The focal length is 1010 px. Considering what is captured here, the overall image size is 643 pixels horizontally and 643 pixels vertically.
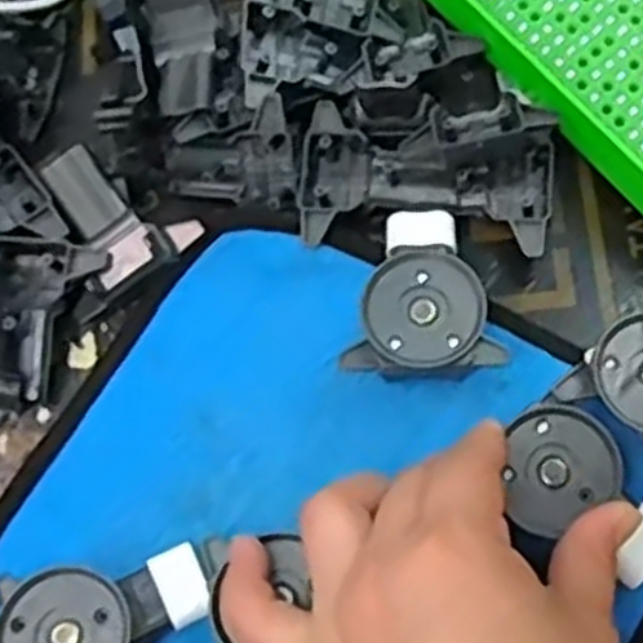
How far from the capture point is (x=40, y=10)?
43.0cm

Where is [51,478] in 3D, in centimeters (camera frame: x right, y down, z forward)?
(-9.3, 5.5, 36.4)

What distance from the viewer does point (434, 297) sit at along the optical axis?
0.351 meters

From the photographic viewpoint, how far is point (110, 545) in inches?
14.06

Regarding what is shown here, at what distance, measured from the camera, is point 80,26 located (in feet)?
1.437

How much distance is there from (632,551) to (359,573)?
10.7 cm

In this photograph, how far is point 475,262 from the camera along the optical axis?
37.9 cm

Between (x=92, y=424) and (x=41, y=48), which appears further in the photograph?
(x=41, y=48)

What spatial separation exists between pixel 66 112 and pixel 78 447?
150 mm

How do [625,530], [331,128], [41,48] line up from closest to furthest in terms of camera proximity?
[625,530] < [331,128] < [41,48]

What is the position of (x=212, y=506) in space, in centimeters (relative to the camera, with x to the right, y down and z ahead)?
(-3.8, 6.5, 36.2)

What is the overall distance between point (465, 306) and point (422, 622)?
0.124 meters

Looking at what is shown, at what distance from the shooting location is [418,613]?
0.262 metres

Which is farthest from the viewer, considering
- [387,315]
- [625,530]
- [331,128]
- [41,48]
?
[41,48]

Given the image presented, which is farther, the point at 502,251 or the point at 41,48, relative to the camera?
the point at 41,48

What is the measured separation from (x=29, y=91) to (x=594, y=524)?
278 millimetres

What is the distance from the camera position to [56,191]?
1.292 ft

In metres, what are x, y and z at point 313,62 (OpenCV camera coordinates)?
(-0.003, -0.100, 0.393)

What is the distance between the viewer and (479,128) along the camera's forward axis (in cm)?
37.4

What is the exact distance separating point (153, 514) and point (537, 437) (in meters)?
0.137

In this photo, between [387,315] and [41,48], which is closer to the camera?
[387,315]

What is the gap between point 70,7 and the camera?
43.7 cm
